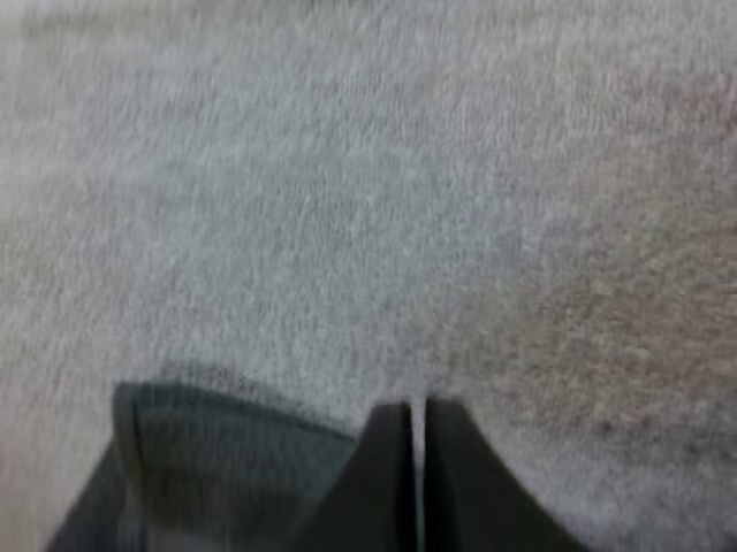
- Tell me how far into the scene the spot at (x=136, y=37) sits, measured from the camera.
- 36.0 centimetres
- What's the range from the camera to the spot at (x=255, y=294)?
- 29.2 centimetres
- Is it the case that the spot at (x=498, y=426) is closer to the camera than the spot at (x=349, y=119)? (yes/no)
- yes
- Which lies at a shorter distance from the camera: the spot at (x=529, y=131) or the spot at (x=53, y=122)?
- the spot at (x=529, y=131)
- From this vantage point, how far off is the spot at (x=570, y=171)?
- 24.9 centimetres
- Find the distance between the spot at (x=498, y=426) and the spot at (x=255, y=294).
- 11.5 centimetres
